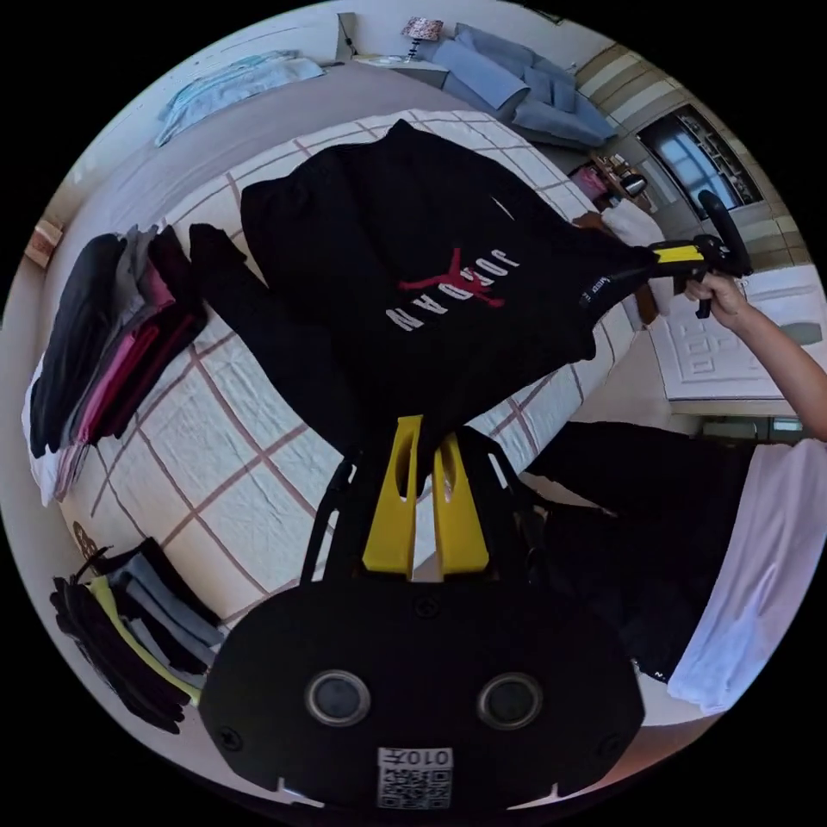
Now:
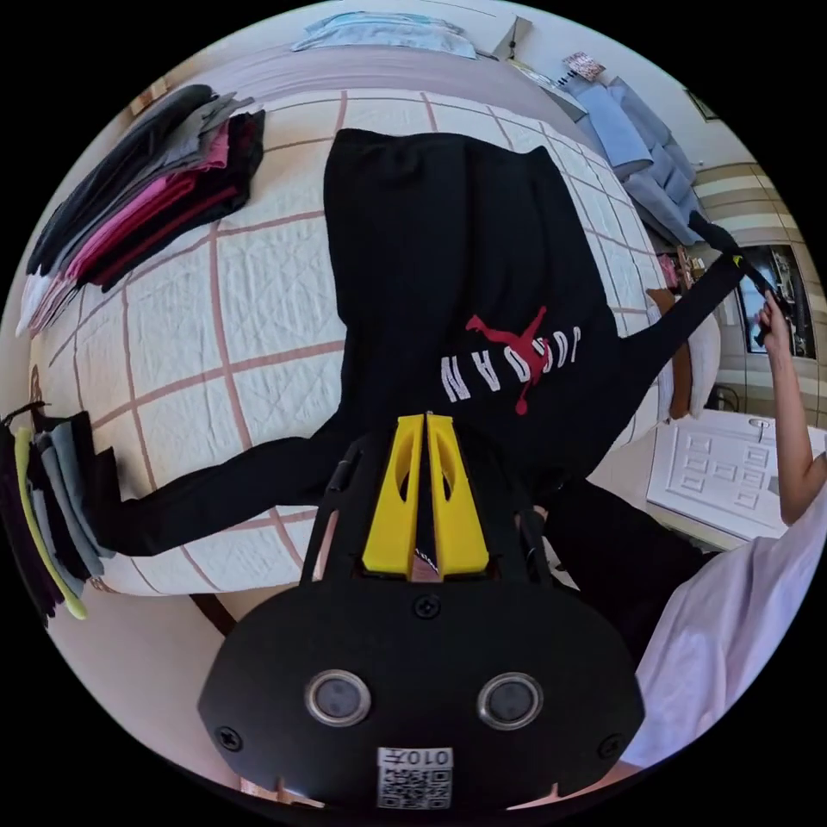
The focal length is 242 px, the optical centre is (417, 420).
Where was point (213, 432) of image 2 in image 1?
[272, 504]
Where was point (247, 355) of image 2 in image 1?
[273, 438]
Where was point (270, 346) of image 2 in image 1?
[288, 425]
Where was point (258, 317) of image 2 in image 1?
[267, 407]
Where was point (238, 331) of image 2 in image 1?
[257, 424]
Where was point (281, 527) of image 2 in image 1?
hidden
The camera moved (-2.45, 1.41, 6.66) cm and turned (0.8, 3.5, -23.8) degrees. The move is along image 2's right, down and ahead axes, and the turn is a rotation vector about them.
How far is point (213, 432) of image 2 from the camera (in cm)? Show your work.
In image 1: (272, 504)
Lens distortion: too large to triangulate
Depth by eye ≈ 21.9 cm
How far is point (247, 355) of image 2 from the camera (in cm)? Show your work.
In image 1: (273, 438)
Lens distortion: too large to triangulate
Depth by eye ≈ 22.4 cm
